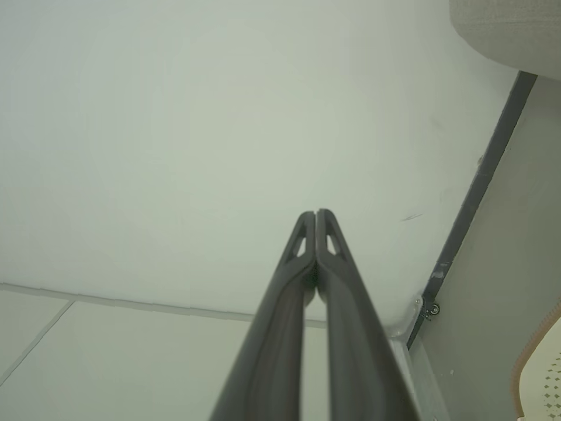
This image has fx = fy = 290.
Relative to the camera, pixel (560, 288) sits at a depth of 52.6cm.
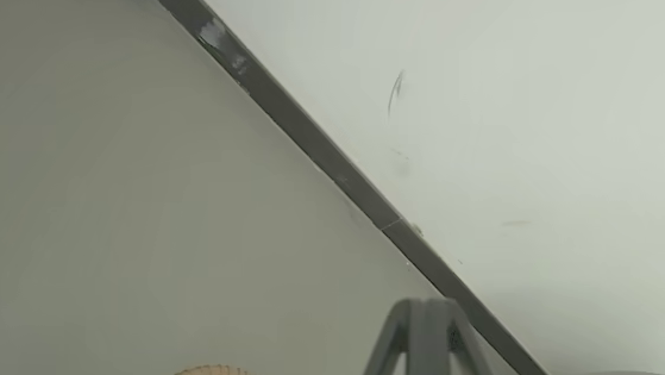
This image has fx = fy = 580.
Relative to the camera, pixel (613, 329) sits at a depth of 92.1cm.
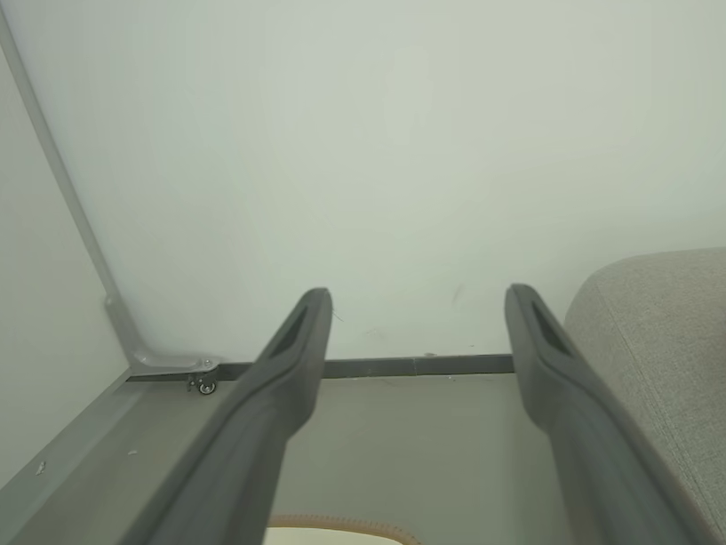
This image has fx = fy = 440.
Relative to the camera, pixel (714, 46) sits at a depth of 62.3cm.
